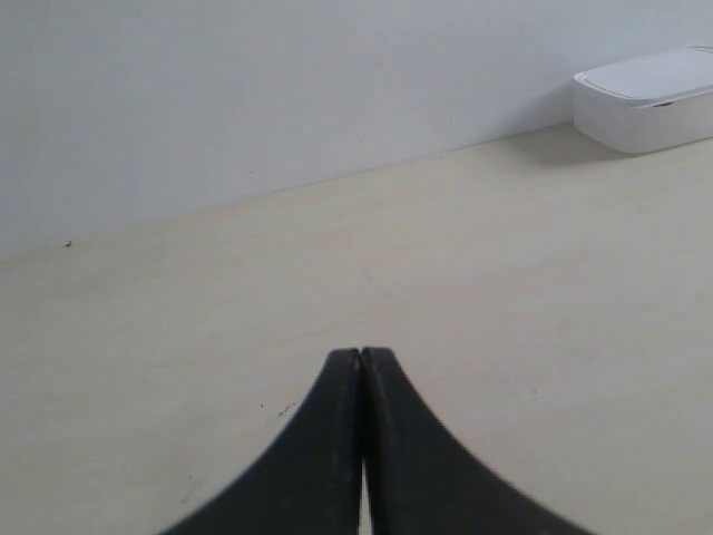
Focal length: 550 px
Prompt: From where this photo was taken, how far away is the white container at 650,98? Answer in mm.
Response: 566

Prompt: How much is the distance from the white container at 650,98 to point 287,445? Answer in mm.
Response: 605

Prompt: Has point 164,441 got more than 200 mm of space between it and the camera?
Response: yep

